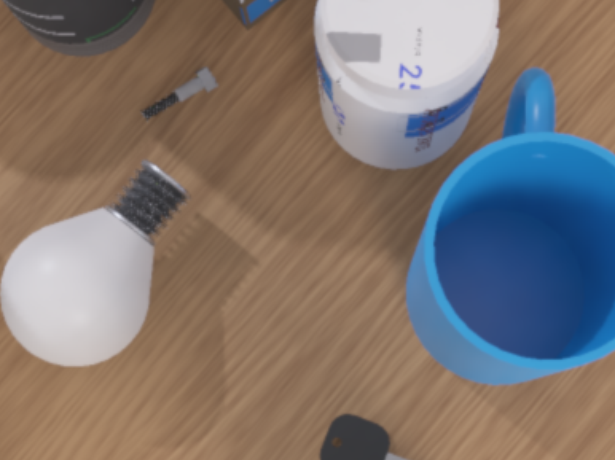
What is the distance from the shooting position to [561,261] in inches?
17.13

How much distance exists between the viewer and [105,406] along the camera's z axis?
0.435 metres

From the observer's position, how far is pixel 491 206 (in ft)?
1.424

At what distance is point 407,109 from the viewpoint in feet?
1.200

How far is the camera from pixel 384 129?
0.389 m

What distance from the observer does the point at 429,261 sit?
0.332 m

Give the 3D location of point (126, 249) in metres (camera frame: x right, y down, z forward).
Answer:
(-0.070, 0.008, 0.402)

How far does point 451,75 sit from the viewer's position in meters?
0.349

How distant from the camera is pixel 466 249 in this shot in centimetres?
43.8

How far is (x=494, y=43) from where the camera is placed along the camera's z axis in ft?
1.212
